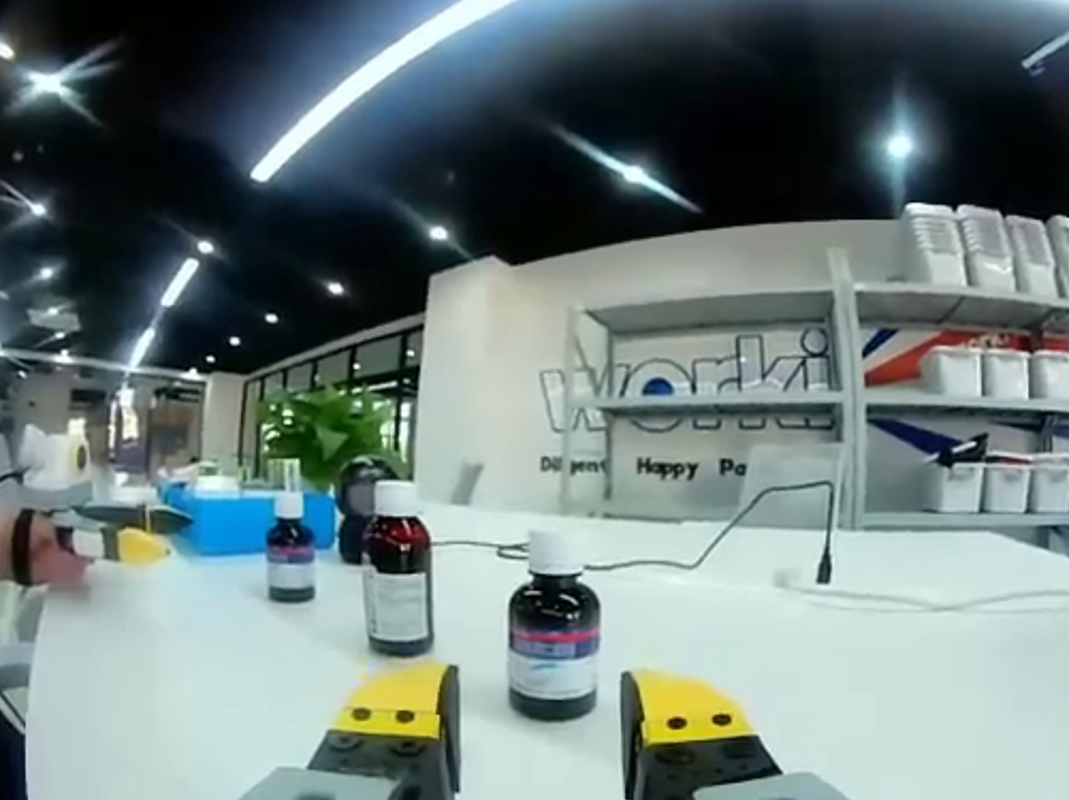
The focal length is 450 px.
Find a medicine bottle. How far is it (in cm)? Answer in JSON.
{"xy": [553, 626], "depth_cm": 20.0}
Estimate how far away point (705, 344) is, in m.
2.688
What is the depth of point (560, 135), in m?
2.291
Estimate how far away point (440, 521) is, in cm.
102.5
